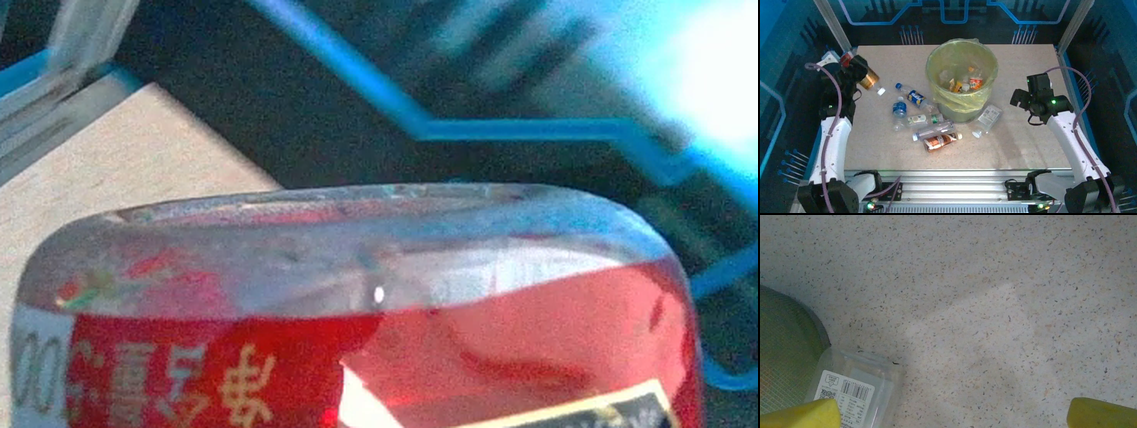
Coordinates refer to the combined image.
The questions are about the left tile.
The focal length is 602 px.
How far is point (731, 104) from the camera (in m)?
0.426
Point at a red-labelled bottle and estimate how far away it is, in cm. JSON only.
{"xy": [353, 393], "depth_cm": 5.2}
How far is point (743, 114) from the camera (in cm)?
42.8
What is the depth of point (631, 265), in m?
0.062
